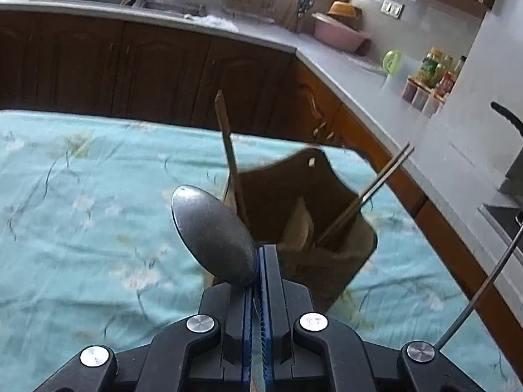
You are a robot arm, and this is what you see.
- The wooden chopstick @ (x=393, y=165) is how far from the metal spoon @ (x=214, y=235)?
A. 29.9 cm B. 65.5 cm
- A.
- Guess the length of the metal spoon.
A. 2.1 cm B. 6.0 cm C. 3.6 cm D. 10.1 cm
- C.
